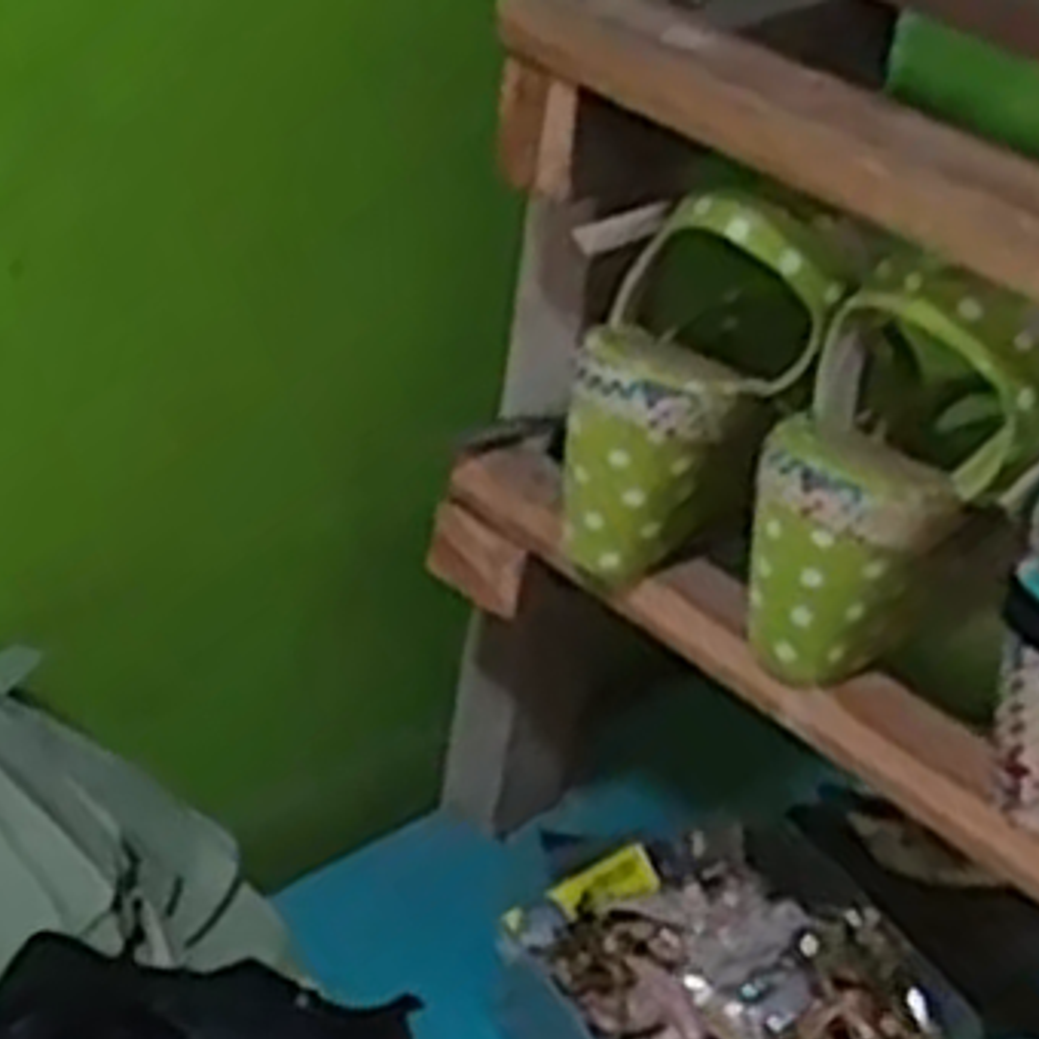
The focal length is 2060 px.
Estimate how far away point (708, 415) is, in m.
0.705
